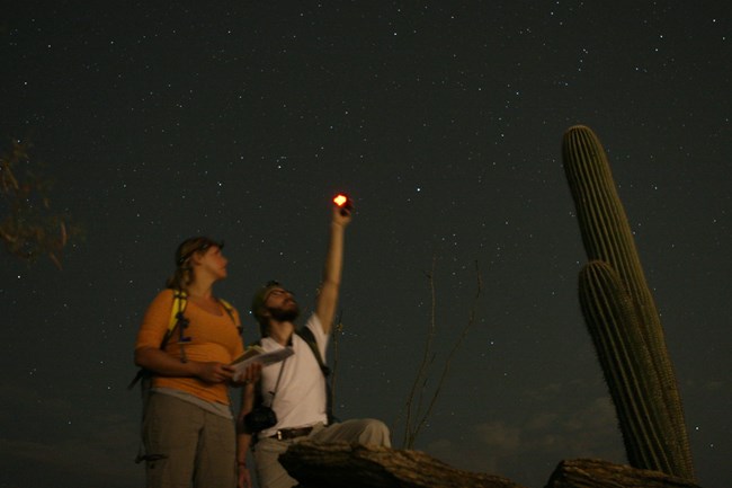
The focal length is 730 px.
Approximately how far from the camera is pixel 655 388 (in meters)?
5.40

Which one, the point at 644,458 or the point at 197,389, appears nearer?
the point at 197,389

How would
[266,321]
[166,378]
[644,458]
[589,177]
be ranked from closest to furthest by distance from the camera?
1. [166,378]
2. [266,321]
3. [644,458]
4. [589,177]

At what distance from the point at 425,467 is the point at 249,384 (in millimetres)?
879

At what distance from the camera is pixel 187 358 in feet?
10.1

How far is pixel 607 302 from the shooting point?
5547 mm

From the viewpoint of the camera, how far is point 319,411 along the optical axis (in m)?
3.38

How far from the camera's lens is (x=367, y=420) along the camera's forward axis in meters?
3.19

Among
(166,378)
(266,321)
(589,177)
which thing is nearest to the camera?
(166,378)

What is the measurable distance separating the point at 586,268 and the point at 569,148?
4.72ft

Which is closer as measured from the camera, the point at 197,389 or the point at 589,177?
the point at 197,389

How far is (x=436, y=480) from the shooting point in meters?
3.05

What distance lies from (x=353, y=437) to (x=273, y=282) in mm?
982

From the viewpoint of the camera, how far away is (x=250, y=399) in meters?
3.46

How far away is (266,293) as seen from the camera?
3.68m

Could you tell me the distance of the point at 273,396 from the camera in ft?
11.1

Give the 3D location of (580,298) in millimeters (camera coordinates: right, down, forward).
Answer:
(1678, 423, 5676)

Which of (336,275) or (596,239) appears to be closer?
(336,275)

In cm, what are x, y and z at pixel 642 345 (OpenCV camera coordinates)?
(209, 77, 549)

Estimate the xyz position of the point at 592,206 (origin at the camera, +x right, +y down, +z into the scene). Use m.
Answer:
(1.97, -0.32, 6.29)

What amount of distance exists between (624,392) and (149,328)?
3.78 meters

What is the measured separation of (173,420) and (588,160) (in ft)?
15.6

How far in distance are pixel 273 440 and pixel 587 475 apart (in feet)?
4.70
